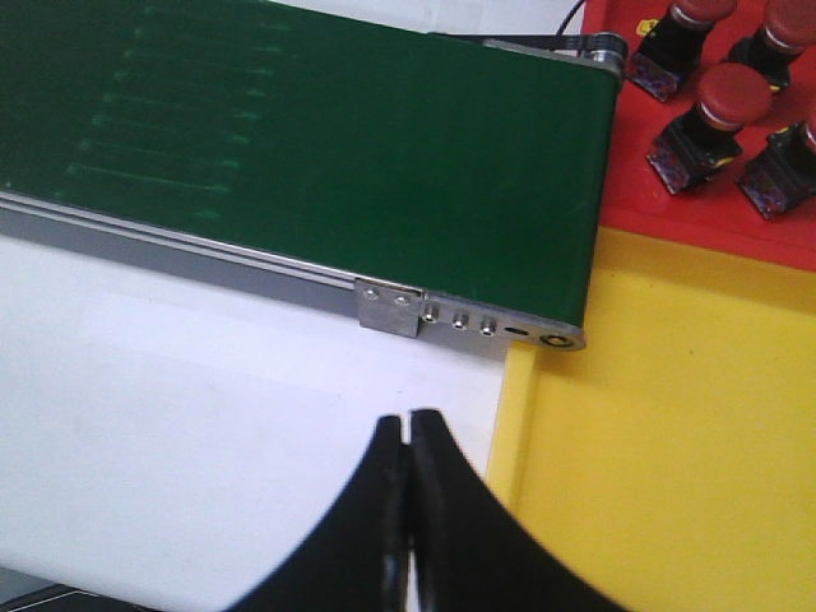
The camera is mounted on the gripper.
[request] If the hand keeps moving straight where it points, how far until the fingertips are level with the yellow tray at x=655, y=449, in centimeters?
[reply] about 19.2 cm
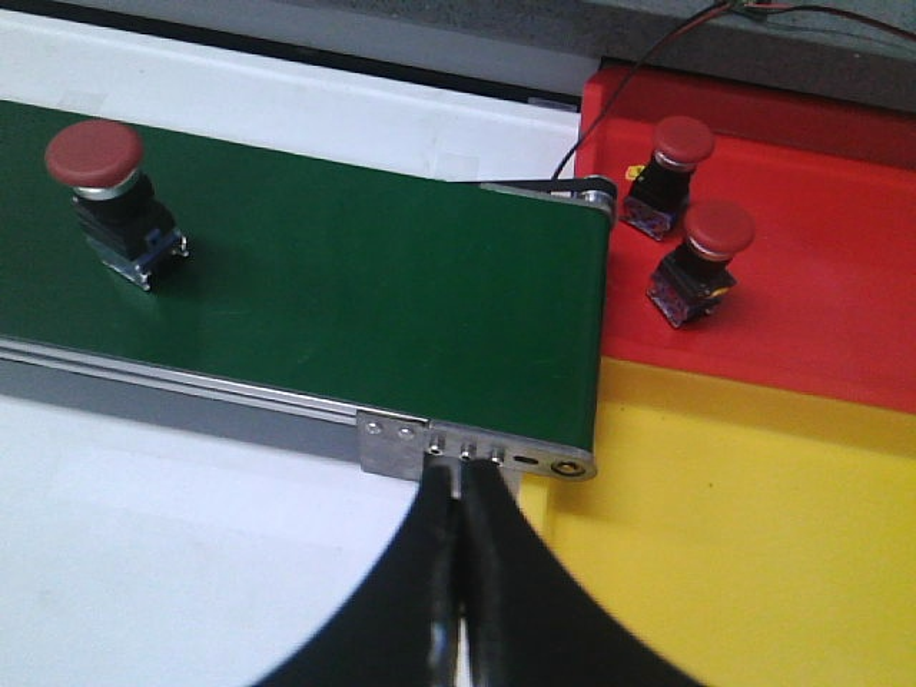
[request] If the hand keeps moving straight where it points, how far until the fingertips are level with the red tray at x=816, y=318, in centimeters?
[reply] about 33.1 cm
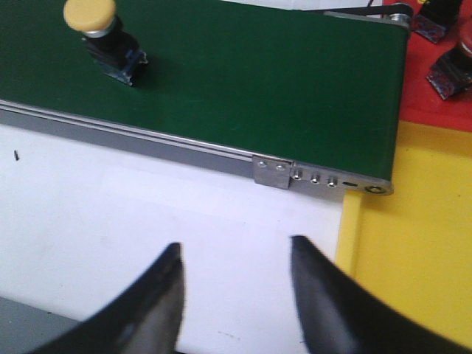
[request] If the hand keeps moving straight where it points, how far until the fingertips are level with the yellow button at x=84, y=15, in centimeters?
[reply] about 19.0 cm
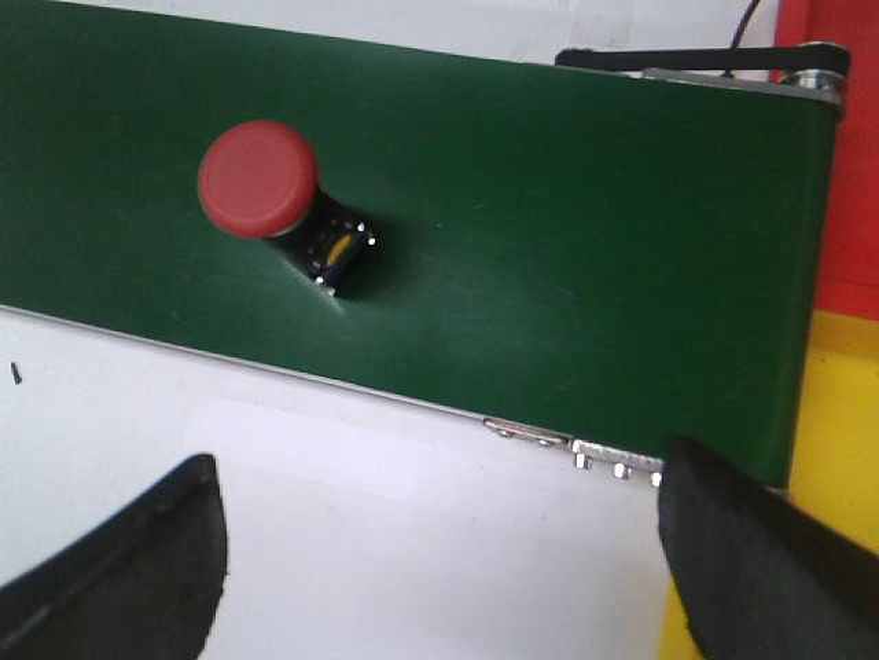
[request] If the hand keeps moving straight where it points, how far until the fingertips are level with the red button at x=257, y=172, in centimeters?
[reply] about 12.2 cm
